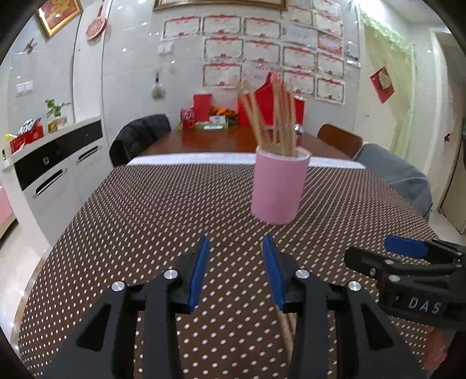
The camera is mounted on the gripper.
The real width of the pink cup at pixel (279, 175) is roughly 2.9 inches.
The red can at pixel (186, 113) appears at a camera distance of 33.0 inches.
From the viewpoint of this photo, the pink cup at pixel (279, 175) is 9.2 inches away.
